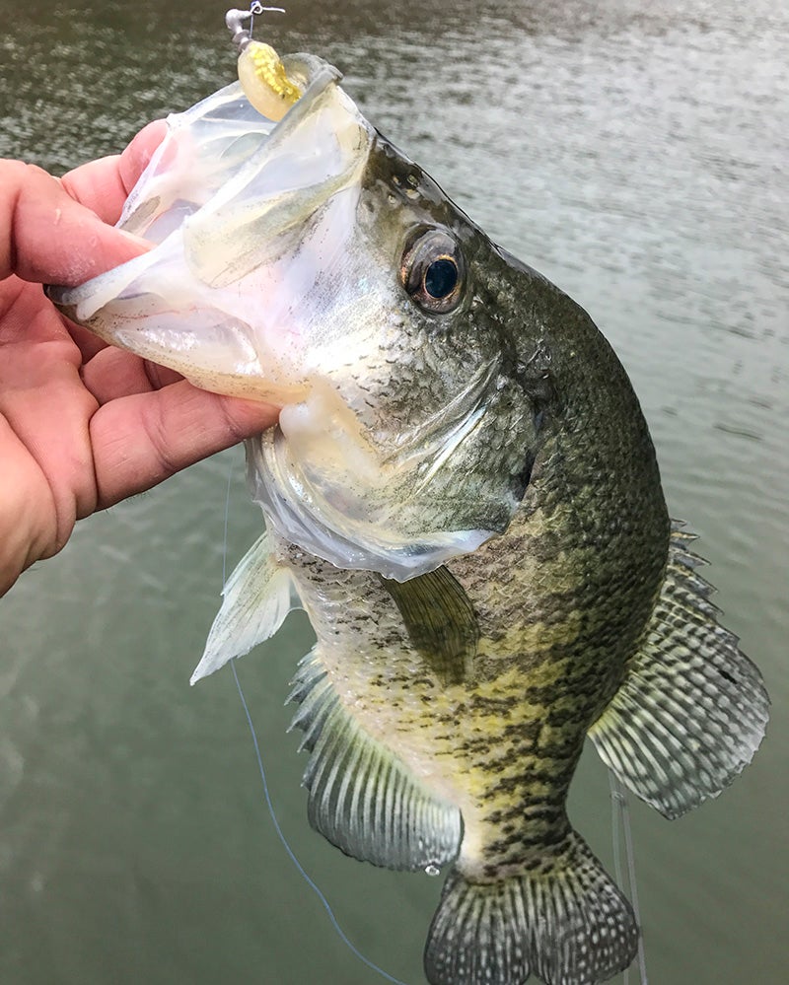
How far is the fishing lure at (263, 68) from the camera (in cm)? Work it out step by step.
Opposite edges: (251, 2), (279, 121)
Physical size ≈ 2.4 cm
Size in the image = √((279 - 251)² + (121 - 2)²) = 122 px
Focal length ≈ 910 px
Depth = focal length × physical size / size in the image = 910 × 2.4 / 122 = 17.9 cm
